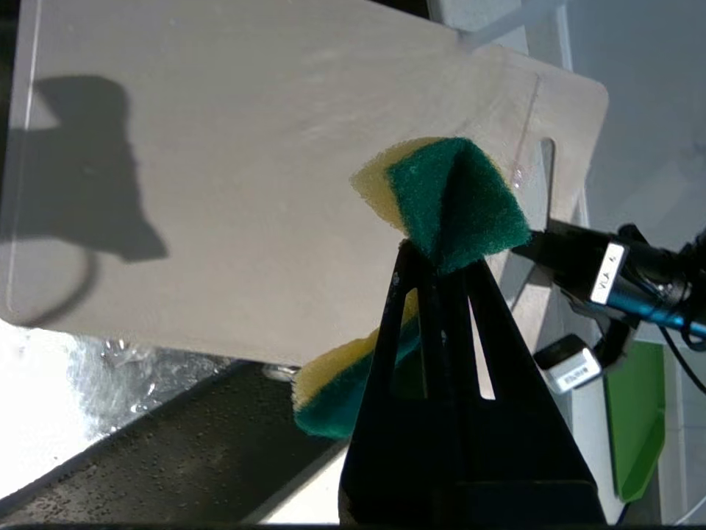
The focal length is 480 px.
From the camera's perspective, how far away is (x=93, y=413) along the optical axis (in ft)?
1.426

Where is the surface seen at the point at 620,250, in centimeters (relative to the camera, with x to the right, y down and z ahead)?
(19.7, -1.1, 33.3)

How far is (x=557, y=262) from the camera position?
14.55 inches

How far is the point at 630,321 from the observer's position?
360mm

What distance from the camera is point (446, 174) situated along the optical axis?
0.120 m

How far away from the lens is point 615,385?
0.789m

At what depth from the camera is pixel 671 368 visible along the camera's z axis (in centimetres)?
87.9

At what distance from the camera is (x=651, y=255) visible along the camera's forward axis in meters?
0.344

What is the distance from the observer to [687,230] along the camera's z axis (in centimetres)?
55.4

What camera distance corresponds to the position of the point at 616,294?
345 mm
